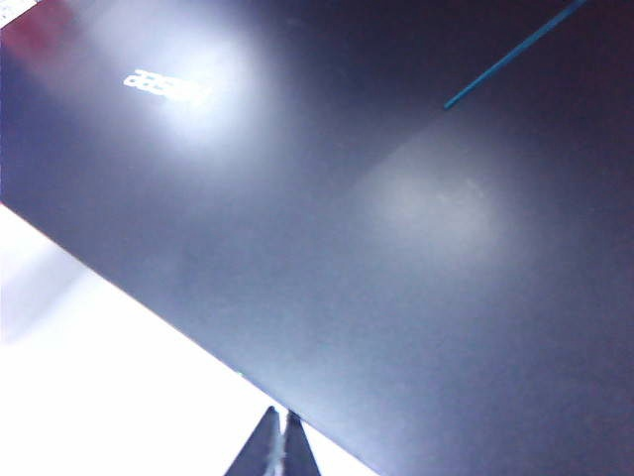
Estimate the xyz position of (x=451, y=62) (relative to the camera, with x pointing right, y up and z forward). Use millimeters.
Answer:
(45, 61, 160)

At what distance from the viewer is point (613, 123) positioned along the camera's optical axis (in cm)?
12.6

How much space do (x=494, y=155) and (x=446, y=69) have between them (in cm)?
4.5

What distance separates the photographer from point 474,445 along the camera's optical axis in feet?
0.29

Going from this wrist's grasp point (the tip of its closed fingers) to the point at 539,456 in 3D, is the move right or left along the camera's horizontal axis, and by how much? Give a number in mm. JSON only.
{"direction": "right", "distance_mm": 51}

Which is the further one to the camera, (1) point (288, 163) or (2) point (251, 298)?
(1) point (288, 163)

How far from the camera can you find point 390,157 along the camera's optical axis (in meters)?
0.14

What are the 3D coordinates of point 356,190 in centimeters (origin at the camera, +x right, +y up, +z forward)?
(1.0, 1.4, 13.6)

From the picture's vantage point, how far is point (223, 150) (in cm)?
16.5

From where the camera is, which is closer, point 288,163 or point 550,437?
point 550,437

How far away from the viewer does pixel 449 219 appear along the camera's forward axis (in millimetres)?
121

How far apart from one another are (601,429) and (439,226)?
0.06 m

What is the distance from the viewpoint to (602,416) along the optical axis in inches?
3.48

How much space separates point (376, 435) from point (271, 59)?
0.16 metres

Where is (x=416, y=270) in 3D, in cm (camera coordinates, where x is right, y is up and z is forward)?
(2.4, -0.9, 11.5)

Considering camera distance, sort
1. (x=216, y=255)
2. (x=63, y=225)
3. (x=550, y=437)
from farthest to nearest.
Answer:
(x=63, y=225) → (x=216, y=255) → (x=550, y=437)

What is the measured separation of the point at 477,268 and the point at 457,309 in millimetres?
12

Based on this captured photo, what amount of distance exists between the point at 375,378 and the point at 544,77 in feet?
0.36

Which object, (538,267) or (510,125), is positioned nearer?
(538,267)

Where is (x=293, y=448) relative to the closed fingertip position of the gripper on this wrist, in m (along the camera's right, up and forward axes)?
(0.004, -0.001, -0.014)

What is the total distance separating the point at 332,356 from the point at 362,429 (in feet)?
0.06

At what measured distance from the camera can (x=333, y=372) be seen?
0.341ft

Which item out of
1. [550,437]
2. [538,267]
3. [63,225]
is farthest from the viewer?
[63,225]

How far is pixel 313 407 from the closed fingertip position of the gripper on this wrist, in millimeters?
8

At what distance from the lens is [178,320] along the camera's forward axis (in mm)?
125

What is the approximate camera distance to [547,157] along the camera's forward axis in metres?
0.12
